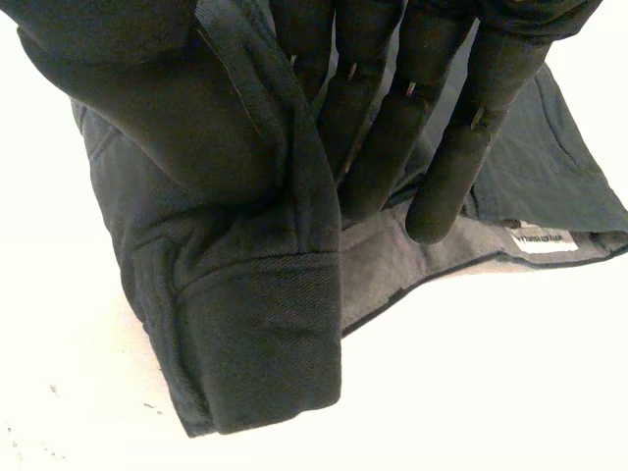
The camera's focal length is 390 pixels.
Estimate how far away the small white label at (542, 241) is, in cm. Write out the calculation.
Actual span: about 1.6 cm
Opposite edges: (540, 253), (545, 228)
Span in the image = sqrt((545 - 540)^2 + (253 - 228)^2) = 25 px
Distance = focal length * actual span / span in the image = 390 * 1.6 / 25 = 25.0 cm
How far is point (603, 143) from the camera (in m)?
0.335
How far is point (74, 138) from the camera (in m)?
0.172
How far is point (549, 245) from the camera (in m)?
0.236
